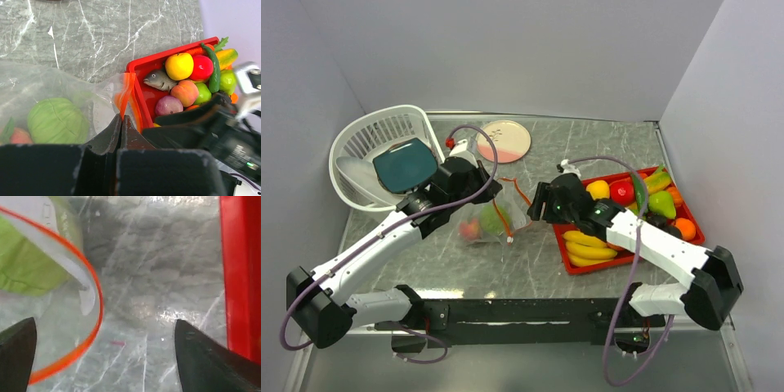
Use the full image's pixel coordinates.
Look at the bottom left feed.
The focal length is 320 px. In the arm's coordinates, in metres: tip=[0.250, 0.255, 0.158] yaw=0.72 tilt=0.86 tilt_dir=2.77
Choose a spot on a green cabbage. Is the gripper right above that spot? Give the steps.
Green cabbage: at (9, 249)
Where the gripper would land: (191, 289)
Error right in the image ≈ -0.107 m
Error up in the image ≈ 0.035 m
Image right, in the arm's axes = (cos(yaw), sin(yaw)) = (cos(0.72), sin(0.72)) = (0.752, 0.659)
Image up, in the arm's axes = (-sin(yaw), cos(yaw)) = (-0.659, 0.752)
Move = error right × image right + error up × image up = -0.107 × (0.752, 0.659) + 0.035 × (-0.659, 0.752) = (-0.104, -0.044) m
Goal = tip + move = (0.250, 0.255) + (-0.104, -0.044) = (0.146, 0.211) m
Distance to move = √((-0.104)² + (-0.044)²) = 0.113 m
Lined up (within 0.02 m)? 0.113 ≥ 0.02, so no
